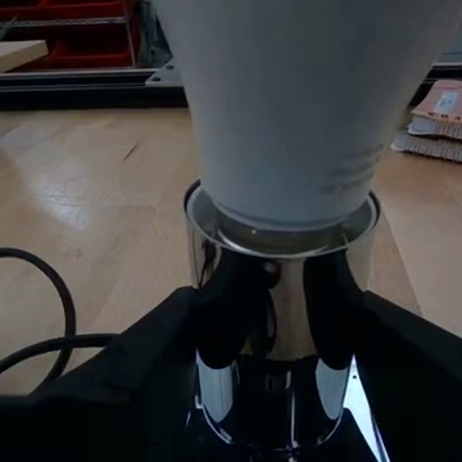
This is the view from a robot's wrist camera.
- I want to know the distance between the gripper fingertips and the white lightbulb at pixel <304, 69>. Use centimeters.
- 6.7 centimeters
